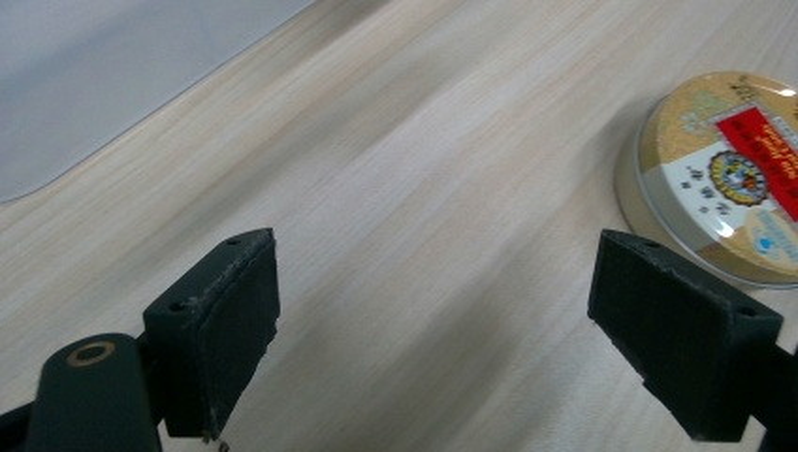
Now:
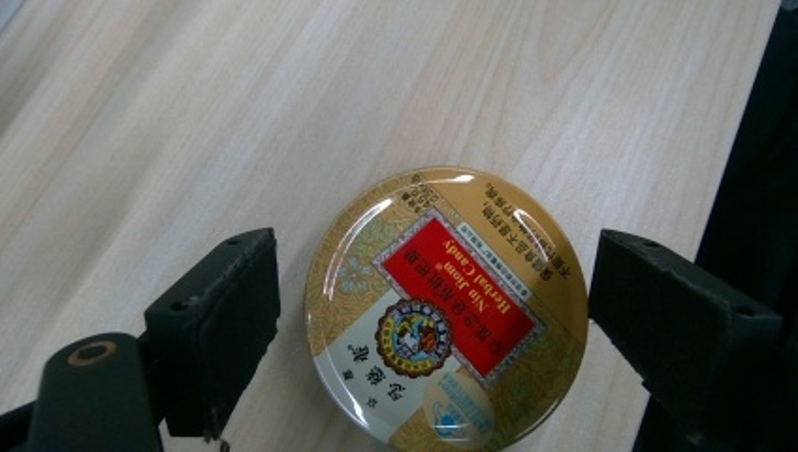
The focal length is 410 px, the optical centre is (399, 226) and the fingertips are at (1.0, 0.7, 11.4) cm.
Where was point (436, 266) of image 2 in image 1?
[755, 138]
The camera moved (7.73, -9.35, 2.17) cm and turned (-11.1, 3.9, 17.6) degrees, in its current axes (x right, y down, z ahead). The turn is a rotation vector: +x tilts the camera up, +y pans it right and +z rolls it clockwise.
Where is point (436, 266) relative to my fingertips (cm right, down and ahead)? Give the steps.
In image 1: (755, 138)
Lens distortion: small
Corrected for the turn = (755, 138) rotated by (11.1, -3.9, -17.6) degrees = (681, -47)
Shift in y = -47 - 266 = -313 px
Pixels from centre = -47 - 226 = -273 px
Depth = (focal length * move down - pixels from centre * move ahead) / shift = (410 * (-9.35) - (-273) * 2.17) / (-313) = (-3833.5 - (-592.41)) / (-313) = -3241.09 / (-313) = 10.4 cm
Right of the camera = (x - centre x) * depth / focal length = (436 - 399) * 10.4 / 410 = 0.9 cm
Down from the camera = (y - centre y) * depth / focal length = (266 - 226) * 10.4 / 410 = 1.0 cm
From the fingertips = (right, down, depth) - fingertips = (0.9, 1.0, 10.4) - (1.0, 0.7, 11.4) = (-0.1, 0.3, -1.0) cm
Would closing now pinch that exact spot? yes
